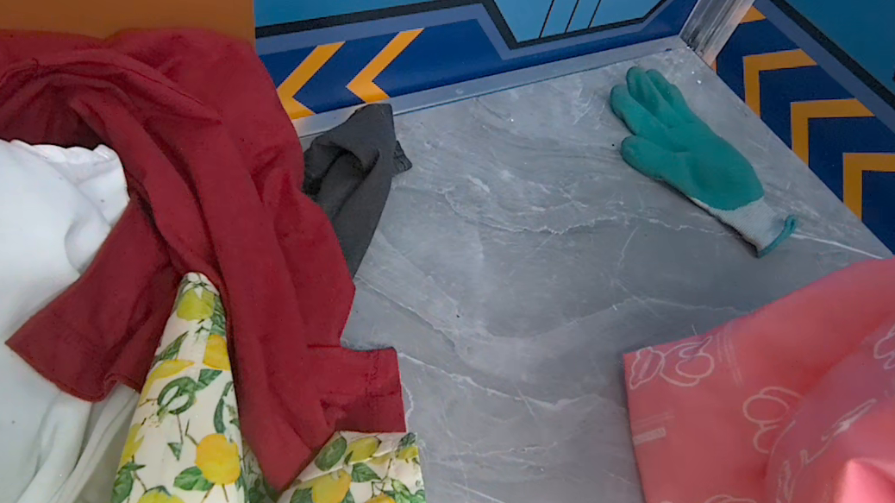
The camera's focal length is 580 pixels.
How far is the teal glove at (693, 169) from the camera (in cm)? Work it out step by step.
Physical size ≈ 22.1 cm
Edges: (615, 87), (771, 250)
Size in the image = √((771 - 615)² + (250 - 87)²) = 226 px
Distance from the camera = focal length · physical size / size in the image = 580 · 22.1 / 226 = 56.7 cm
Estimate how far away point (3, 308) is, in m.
0.280
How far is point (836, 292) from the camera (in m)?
0.301
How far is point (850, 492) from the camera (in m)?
0.235
